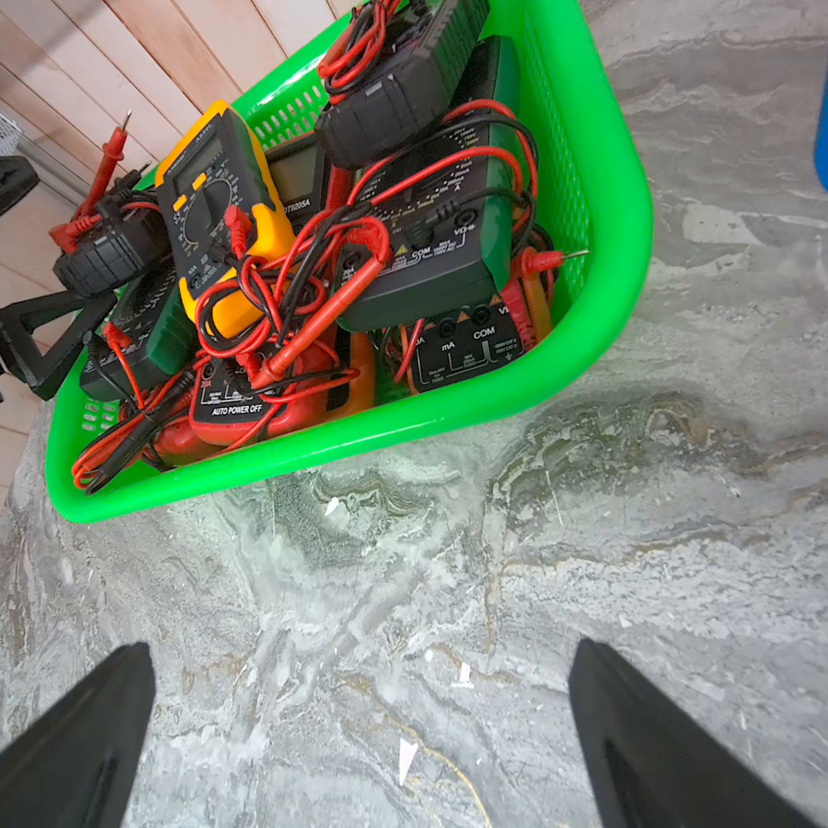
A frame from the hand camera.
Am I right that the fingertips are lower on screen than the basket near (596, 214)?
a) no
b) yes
b
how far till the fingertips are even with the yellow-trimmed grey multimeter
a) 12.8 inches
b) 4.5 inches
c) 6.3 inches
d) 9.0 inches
d
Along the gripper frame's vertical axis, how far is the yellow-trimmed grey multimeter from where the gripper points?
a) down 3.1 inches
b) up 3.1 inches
b
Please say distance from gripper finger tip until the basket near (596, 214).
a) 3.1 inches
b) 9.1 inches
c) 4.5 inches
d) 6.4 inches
d
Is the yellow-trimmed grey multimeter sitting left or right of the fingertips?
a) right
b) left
b
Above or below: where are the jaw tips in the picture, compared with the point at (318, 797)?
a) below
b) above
b
